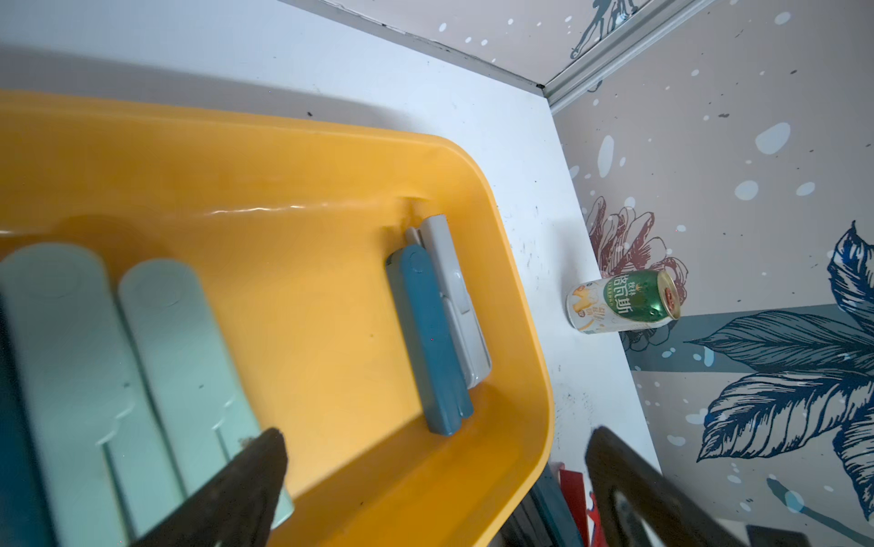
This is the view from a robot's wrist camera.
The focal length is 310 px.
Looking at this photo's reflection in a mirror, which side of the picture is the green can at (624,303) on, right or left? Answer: Left
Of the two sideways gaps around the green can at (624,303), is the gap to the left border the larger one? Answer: Yes
